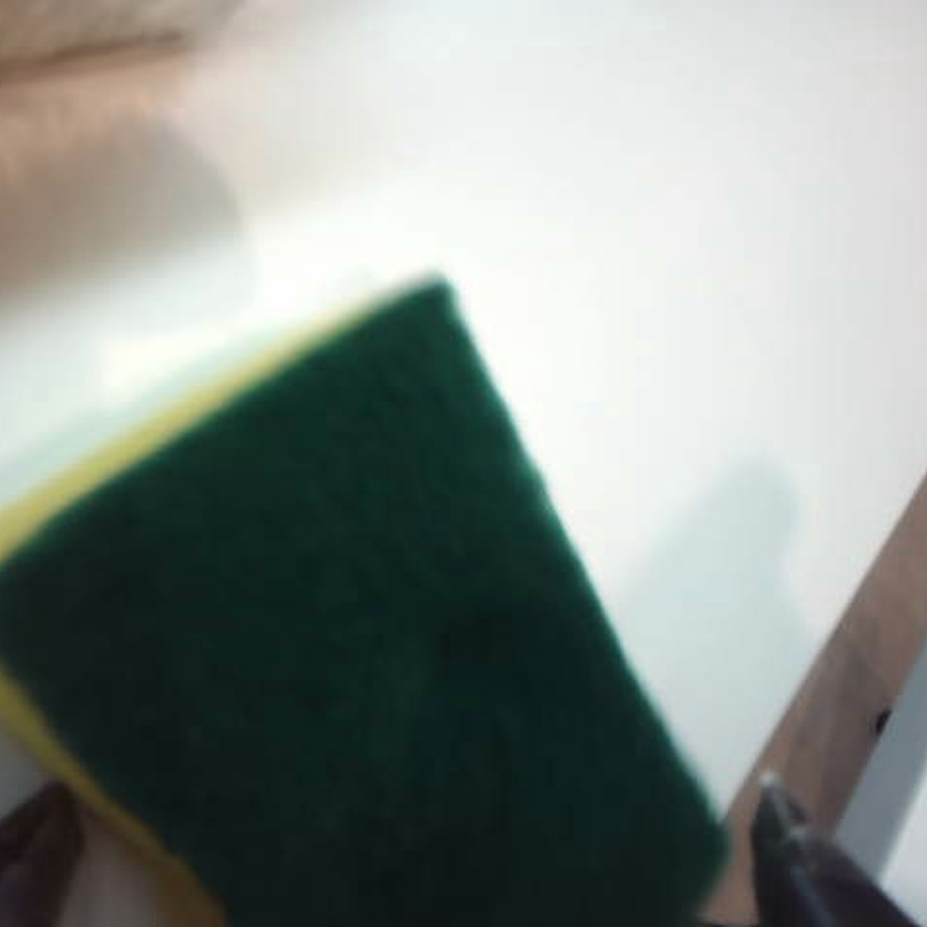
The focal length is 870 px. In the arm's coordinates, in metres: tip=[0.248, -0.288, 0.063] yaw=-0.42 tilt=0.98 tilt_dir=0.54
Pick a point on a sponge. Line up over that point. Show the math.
Sponge: pixel (329, 638)
Where the gripper would land: (285, 790)
Offset right in the image ≈ 0.005 m
Offset up in the image ≈ 0.020 m
Image right, in the arm's axes = (cos(yaw), sin(yaw)) = (cos(-0.42), sin(-0.42)) = (0.913, -0.408)
Image up, in the arm's axes = (-sin(yaw), cos(yaw)) = (0.408, 0.913)
Move = offset right * image right + offset up * image up = 0.005 * (0.913, -0.408) + 0.020 * (0.408, 0.913) = (0.013, 0.016) m
Target = tip + move = (0.248, -0.288) + (0.013, 0.016) = (0.261, -0.272) m
Distance to move = sqrt(0.013^2 + 0.016^2) = 0.021 m
Lined up before the move (within 0.02 m)? 0.021 >= 0.02, so no
